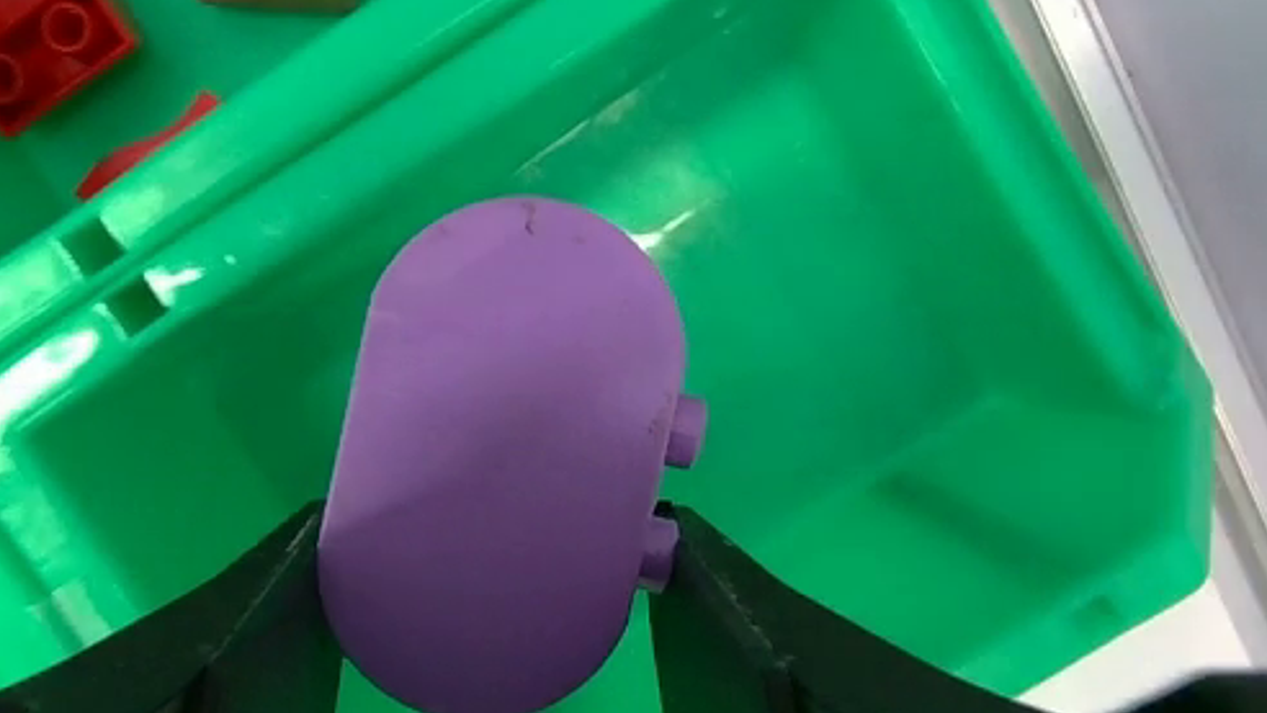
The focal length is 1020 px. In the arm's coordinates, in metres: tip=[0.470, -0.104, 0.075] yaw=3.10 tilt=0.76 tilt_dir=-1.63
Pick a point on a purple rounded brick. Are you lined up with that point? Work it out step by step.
Purple rounded brick: at (495, 536)
Going straight down, the gripper lands at: (496, 526)
Error right in the image: about 0.001 m
Error up in the image: about 0.005 m
Image right, in the arm's axes = (cos(yaw), sin(yaw)) = (cos(3.10), sin(3.10)) = (-0.999, 0.042)
Image up, in the arm's axes = (-sin(yaw), cos(yaw)) = (-0.042, -0.999)
Move = error right * image right + error up * image up = 0.001 * (-0.999, 0.042) + 0.005 * (-0.042, -0.999) = (-0.001, -0.005) m
New position = tip + move = (0.470, -0.104) + (-0.001, -0.005) = (0.469, -0.109) m
Length of the move = sqrt((-0.001)^2 + (-0.005)^2) = 0.005 m
Lined up (within 0.02 m)? 0.005 < 0.02, so yes
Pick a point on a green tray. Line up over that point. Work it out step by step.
Green tray: at (678, 3)
Going straight down, the gripper lands at: (496, 526)
Error right in the image: about 0.026 m
Error up in the image: about 0.073 m
Image right, in the arm's axes = (cos(yaw), sin(yaw)) = (cos(3.10), sin(3.10)) = (-0.999, 0.042)
Image up, in the arm's axes = (-sin(yaw), cos(yaw)) = (-0.042, -0.999)
Move = error right * image right + error up * image up = 0.026 * (-0.999, 0.042) + 0.073 * (-0.042, -0.999) = (-0.029, -0.072) m
New position = tip + move = (0.470, -0.104) + (-0.029, -0.072) = (0.441, -0.176) m
Length of the move = sqrt((-0.029)^2 + (-0.072)^2) = 0.078 m
Lined up already (within 0.02 m)? 0.078 >= 0.02, so no
